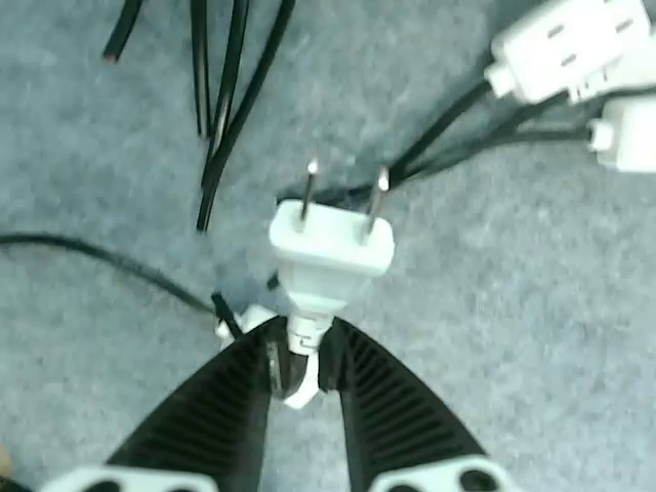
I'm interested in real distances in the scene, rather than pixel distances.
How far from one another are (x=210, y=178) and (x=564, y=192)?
0.157 m

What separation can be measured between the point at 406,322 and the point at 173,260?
0.379 ft

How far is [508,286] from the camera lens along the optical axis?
22.4 cm

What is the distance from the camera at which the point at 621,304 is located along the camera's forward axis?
9.13 inches

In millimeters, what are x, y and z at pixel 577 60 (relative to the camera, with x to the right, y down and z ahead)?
(87, -68, 169)

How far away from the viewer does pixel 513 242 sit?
0.216 meters

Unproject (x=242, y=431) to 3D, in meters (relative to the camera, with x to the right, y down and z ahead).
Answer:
(-0.019, 0.035, 0.089)

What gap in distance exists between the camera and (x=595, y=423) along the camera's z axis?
0.255 metres

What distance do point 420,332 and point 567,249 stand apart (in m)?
0.080

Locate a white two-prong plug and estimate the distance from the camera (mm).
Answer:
(330, 246), 94 mm

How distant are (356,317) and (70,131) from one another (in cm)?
15.0

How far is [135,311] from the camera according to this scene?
0.224 metres

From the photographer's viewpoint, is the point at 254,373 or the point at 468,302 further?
the point at 468,302

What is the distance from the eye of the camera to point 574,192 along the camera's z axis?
0.209 metres

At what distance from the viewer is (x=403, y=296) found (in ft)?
0.736

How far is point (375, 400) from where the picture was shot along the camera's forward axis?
0.099 meters

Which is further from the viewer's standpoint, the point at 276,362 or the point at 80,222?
the point at 80,222

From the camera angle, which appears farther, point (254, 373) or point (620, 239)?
point (620, 239)
